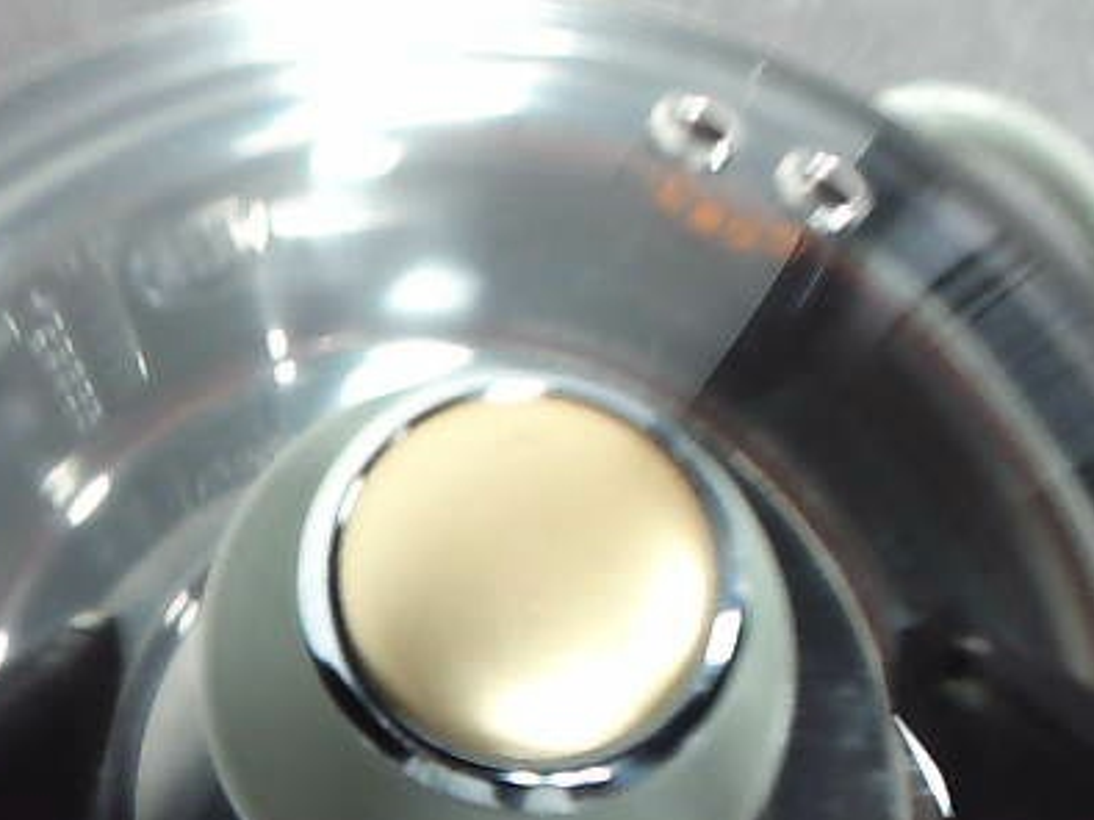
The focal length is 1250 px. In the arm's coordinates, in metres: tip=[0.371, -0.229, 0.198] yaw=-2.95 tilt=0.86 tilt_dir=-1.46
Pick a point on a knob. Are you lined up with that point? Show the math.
Knob: pixel (524, 577)
Going straight down, the gripper lands at: (515, 651)
Gap right in the image ≈ 0.001 m
Gap up in the image ≈ 0.005 m
Image right, in the arm's axes = (cos(yaw), sin(yaw)) = (cos(-2.95), sin(-2.95)) = (-0.982, -0.190)
Image up, in the arm's axes = (-sin(yaw), cos(yaw)) = (0.190, -0.982)
Move = gap right · image right + gap up · image up = 0.001 · (-0.982, -0.190) + 0.005 · (0.190, -0.982) = (0.000, -0.005) m
Goal = tip + move = (0.371, -0.229) + (0.000, -0.005) = (0.371, -0.234) m
Length of the move = √(0.000² + (-0.005)²) = 0.005 m
Lined up (within 0.02 m)? 0.005 < 0.02, so yes
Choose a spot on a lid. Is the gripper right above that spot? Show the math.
Lid: pixel (167, 261)
Going straight down, the gripper lands at: (515, 651)
Gap right in the image ≈ -0.054 m
Gap up in the image ≈ 0.083 m
Image right, in the arm's axes = (cos(yaw), sin(yaw)) = (cos(-2.95), sin(-2.95)) = (-0.982, -0.190)
Image up, in the arm's axes = (-sin(yaw), cos(yaw)) = (0.190, -0.982)
Move = gap right · image right + gap up · image up = -0.054 · (-0.982, -0.190) + 0.083 · (0.190, -0.982) = (0.069, -0.071) m
Goal = tip + move = (0.371, -0.229) + (0.069, -0.071) = (0.440, -0.300) m
Length of the move = √(0.069² + (-0.071)²) = 0.099 m
Lined up (within 0.02 m)? 0.099 ≥ 0.02, so no
